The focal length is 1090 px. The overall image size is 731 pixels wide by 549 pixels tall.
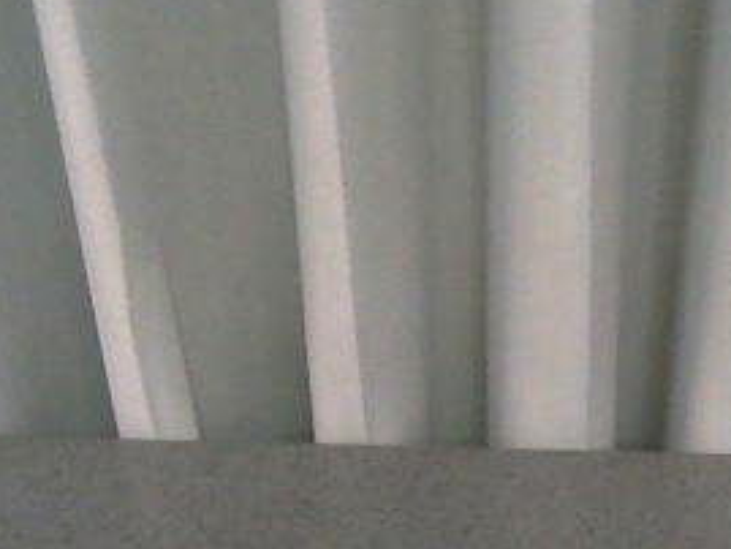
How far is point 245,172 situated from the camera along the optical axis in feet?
2.081

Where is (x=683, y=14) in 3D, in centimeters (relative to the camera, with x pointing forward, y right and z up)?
(56.7, 16.5, 13.4)

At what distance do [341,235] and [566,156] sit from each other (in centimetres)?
12.8

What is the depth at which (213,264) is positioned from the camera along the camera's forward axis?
2.124ft

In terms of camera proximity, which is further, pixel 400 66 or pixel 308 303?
pixel 308 303

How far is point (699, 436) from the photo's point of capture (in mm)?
635

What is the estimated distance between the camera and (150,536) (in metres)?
0.576

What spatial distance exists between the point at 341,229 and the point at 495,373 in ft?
0.438

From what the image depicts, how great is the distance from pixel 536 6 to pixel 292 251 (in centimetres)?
20.2

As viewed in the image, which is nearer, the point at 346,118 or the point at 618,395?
the point at 346,118

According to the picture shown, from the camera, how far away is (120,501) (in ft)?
1.997

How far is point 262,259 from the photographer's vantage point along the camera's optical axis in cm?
65.4

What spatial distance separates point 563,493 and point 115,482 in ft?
0.841

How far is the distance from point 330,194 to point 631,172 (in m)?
0.163

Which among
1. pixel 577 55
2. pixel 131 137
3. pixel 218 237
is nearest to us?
pixel 577 55

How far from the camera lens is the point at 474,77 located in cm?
59.0

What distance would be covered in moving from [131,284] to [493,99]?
224 mm

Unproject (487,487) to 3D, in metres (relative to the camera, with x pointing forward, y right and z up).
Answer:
(0.601, 0.069, -0.121)

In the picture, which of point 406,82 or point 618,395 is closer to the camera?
point 406,82

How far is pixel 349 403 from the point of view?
64.8cm

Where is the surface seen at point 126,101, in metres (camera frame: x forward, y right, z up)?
(0.588, -0.122, 0.087)

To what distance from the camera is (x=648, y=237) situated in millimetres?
612

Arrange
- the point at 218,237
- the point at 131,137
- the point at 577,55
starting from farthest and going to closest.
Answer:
the point at 218,237, the point at 131,137, the point at 577,55
